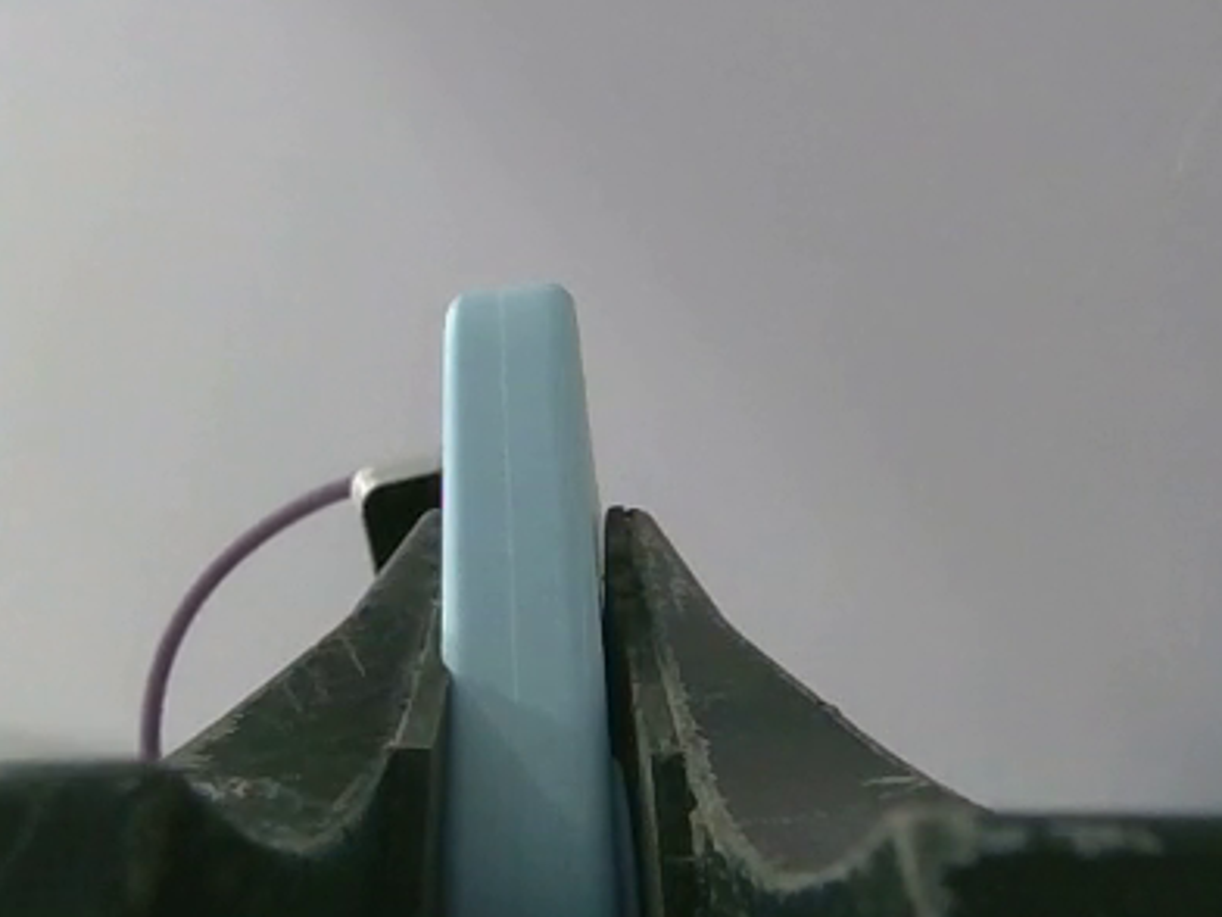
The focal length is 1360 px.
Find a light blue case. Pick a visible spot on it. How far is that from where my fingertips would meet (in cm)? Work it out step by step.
Where the fingertips would meet: at (540, 618), depth ≈ 14.8 cm
Light blue case: at (537, 859), depth ≈ 9.2 cm
Ahead = object depth - fingertip depth = 9.2 - 14.8 = -5.6 cm
Right of the fingertips ≈ 0.1 cm
Down from the fingertips ≈ 0.7 cm
Straight-line distance = √(ahead² + right² + down²) = √((-5.6)² + 0.1² + 0.7²) = 5.6 cm
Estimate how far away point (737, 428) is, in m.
0.766
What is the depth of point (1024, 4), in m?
0.707
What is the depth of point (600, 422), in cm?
78.4
